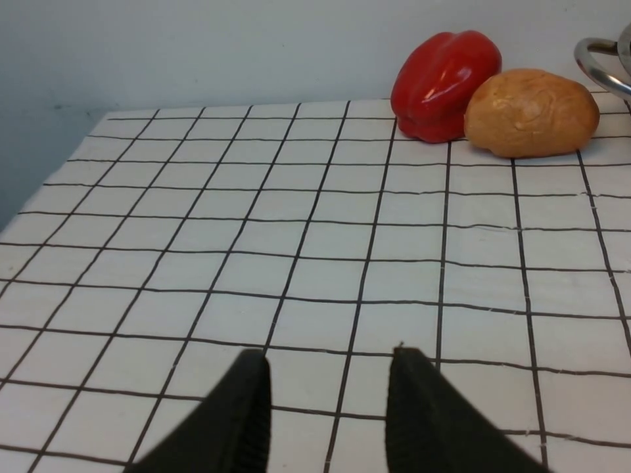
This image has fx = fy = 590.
| 3D distance between the point at (240, 83) and the point at (336, 438) | 36.4 centimeters |
| nearer to lens (the point at (225, 248) / the point at (286, 454)) | the point at (286, 454) |
| the point at (336, 438) depth from viewpoint | 26.9 centimeters |
